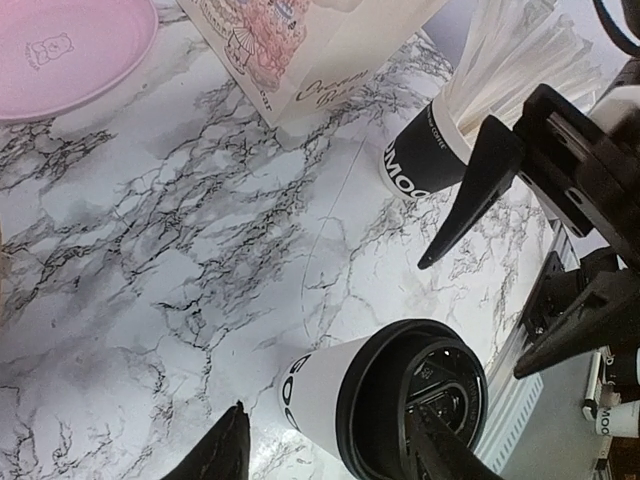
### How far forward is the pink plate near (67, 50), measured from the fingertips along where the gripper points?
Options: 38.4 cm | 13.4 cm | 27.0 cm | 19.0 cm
19.0 cm

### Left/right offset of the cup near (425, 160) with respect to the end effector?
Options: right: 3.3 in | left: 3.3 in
right: 3.3 in

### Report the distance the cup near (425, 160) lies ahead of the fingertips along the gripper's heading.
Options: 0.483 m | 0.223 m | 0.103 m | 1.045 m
0.223 m

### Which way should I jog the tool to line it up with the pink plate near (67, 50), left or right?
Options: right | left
left

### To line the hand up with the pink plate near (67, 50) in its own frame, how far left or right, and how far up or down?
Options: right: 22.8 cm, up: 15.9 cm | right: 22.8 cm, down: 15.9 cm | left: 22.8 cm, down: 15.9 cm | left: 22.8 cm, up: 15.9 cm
left: 22.8 cm, up: 15.9 cm

